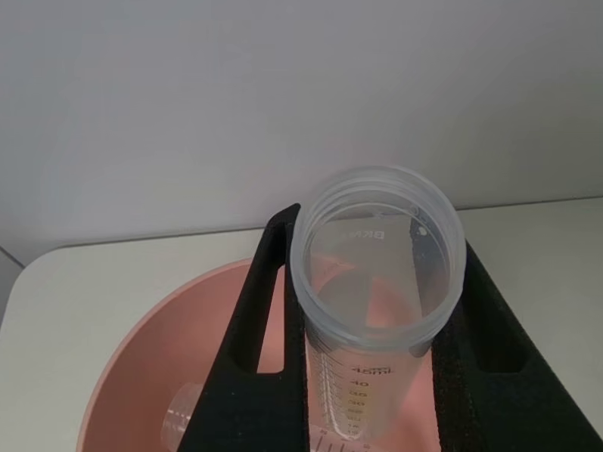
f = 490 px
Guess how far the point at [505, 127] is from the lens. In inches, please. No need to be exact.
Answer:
Around 10 inches.
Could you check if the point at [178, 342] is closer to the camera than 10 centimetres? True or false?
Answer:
False.
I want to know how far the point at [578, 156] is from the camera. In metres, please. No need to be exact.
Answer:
Around 0.27 metres.
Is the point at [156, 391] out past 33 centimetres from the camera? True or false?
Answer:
False.
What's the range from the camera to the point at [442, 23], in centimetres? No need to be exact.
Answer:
Around 20 centimetres.
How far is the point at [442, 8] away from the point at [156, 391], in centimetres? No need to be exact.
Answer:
Around 20 centimetres.
